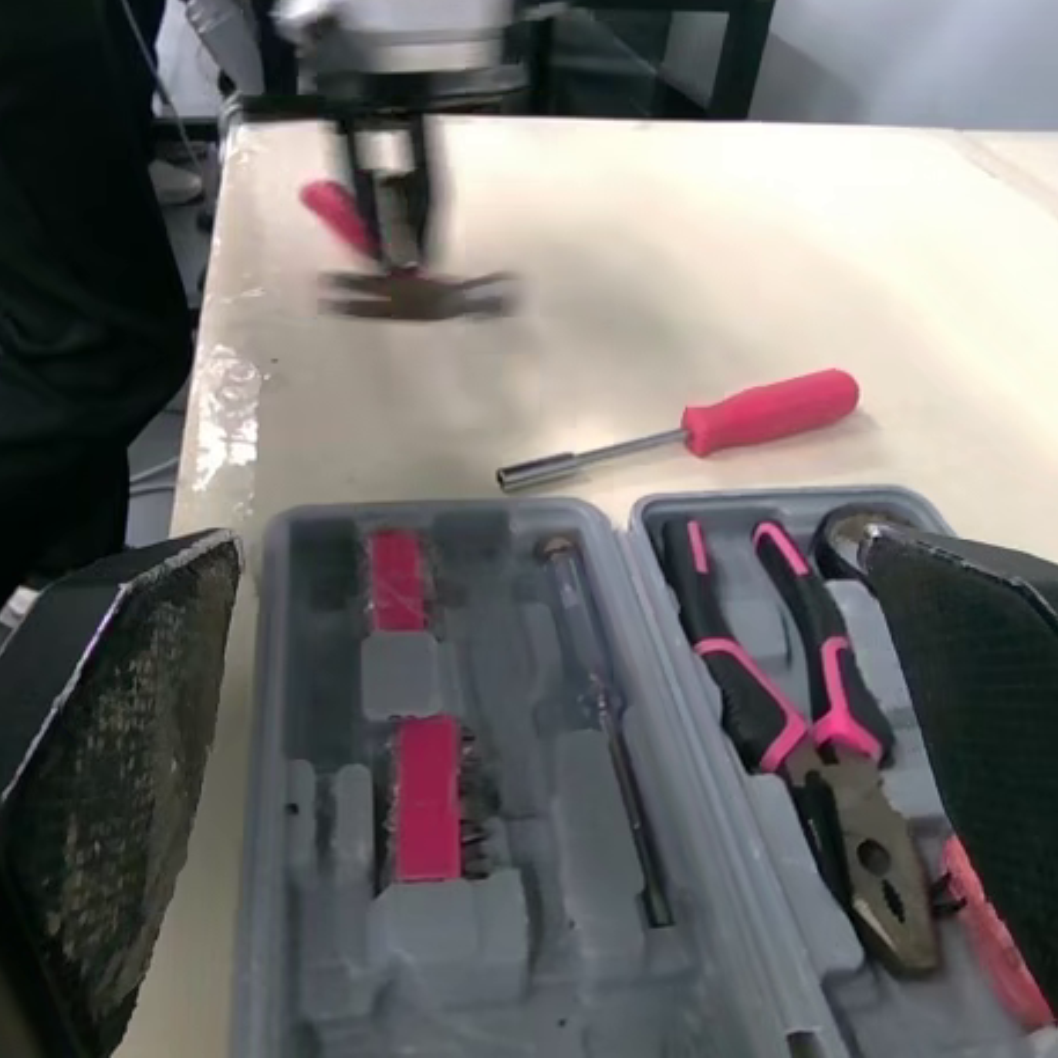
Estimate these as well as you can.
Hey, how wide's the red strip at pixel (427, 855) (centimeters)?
1.6 centimeters.
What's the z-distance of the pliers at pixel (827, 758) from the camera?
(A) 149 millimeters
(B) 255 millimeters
B
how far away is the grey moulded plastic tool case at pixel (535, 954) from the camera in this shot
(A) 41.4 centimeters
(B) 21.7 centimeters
B
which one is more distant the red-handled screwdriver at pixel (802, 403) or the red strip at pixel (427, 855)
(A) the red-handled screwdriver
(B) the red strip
A
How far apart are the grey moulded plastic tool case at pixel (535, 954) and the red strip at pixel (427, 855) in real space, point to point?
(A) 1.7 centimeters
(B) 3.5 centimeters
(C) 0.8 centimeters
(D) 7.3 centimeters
B
